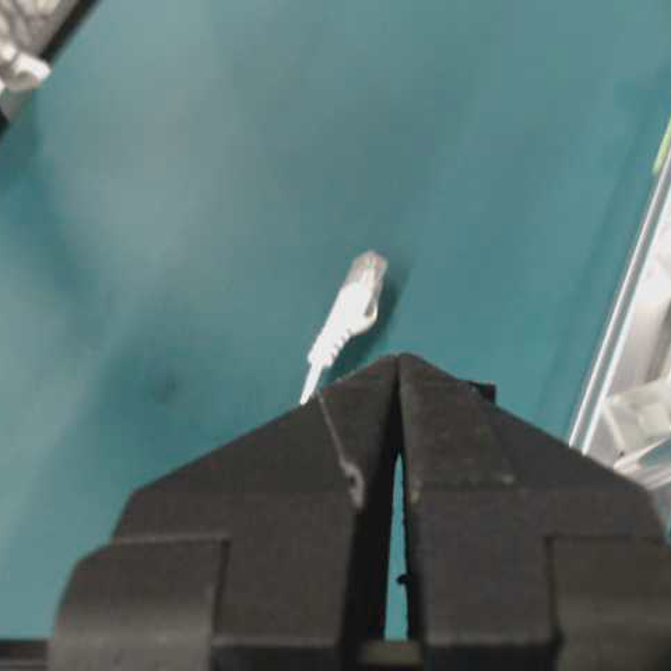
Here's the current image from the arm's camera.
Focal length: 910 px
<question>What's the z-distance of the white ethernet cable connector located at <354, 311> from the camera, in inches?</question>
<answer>I'd say 10.8 in.</answer>
